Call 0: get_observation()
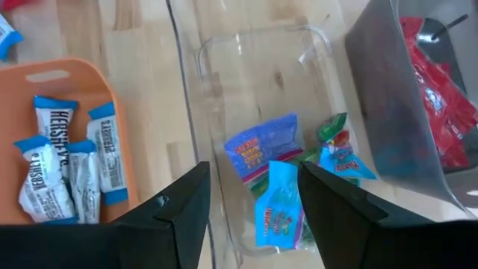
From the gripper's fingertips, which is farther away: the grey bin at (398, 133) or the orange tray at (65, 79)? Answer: orange tray
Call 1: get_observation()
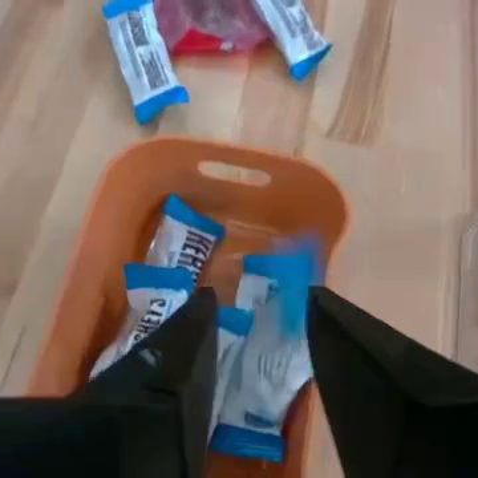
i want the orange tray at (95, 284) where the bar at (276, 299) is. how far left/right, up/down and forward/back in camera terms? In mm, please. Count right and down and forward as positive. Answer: [77, 9, 18]
